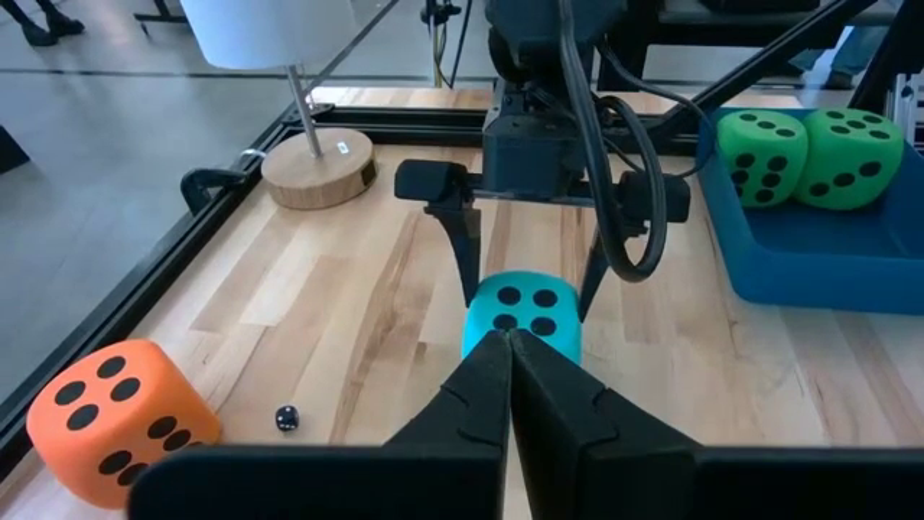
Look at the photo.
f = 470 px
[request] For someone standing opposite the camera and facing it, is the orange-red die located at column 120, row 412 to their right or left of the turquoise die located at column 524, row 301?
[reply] right
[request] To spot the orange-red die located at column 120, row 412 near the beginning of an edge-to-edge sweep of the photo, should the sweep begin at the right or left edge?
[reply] left
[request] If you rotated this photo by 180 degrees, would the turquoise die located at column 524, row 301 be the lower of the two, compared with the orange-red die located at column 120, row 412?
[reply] yes
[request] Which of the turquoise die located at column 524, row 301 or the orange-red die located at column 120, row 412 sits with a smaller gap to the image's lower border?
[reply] the orange-red die
